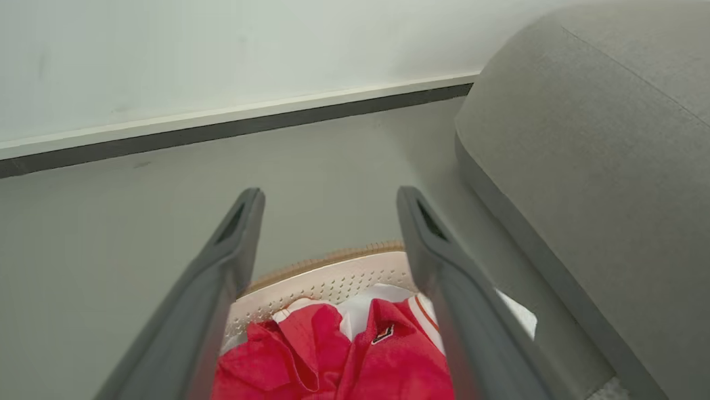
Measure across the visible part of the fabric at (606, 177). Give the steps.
Real size ≈ 45.9 cm
Edge pixels: (606, 5), (606, 355)
Apparent size = 355 - 5 = 350 px
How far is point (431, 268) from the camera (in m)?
0.079
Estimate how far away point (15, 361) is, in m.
0.375
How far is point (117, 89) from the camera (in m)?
0.510
